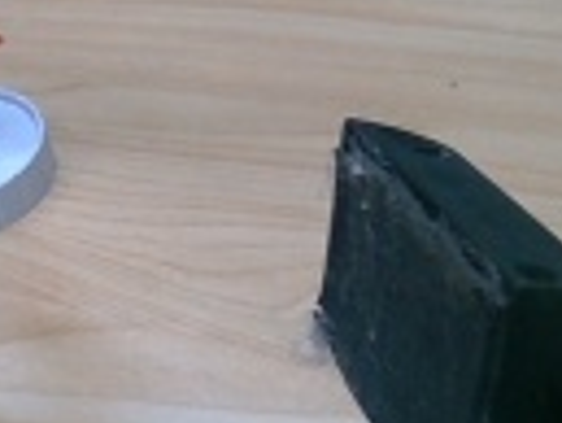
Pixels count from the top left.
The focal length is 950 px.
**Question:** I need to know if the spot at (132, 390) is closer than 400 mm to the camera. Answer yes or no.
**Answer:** Yes.

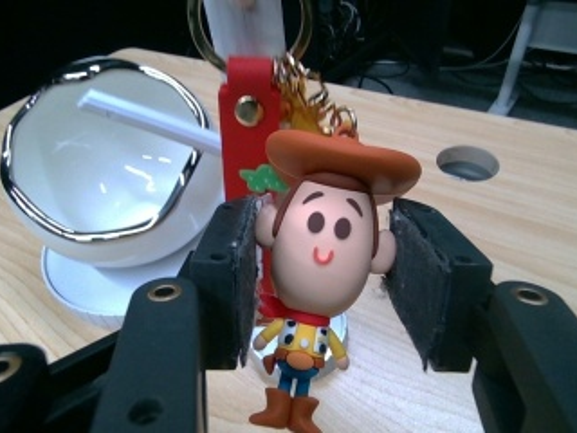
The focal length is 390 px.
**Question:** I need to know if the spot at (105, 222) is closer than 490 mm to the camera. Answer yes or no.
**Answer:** Yes.

